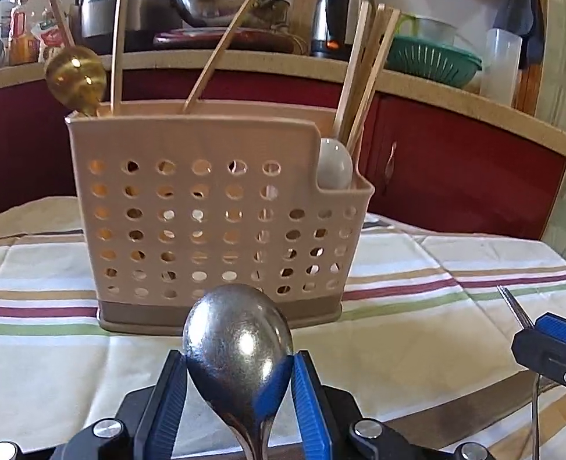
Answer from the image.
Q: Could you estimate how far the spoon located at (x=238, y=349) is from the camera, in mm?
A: 111mm.
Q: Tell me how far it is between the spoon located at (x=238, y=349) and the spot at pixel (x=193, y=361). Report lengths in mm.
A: 16mm.
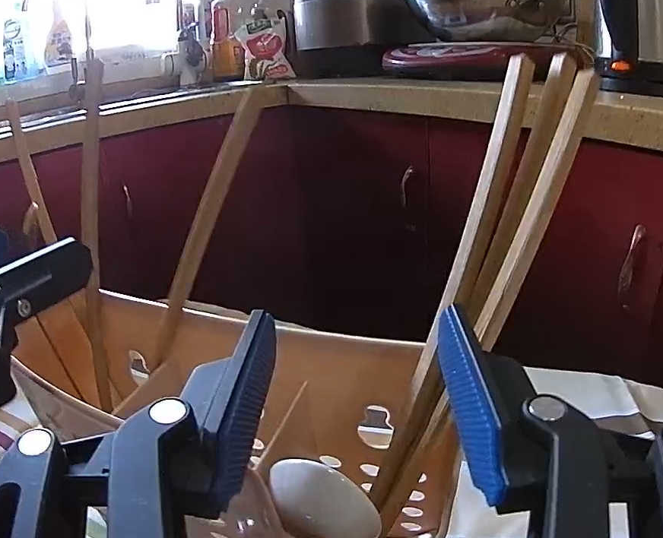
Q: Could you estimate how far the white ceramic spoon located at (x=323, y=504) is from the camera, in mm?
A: 124mm.
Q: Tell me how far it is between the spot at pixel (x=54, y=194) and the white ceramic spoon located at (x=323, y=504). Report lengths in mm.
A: 708mm.
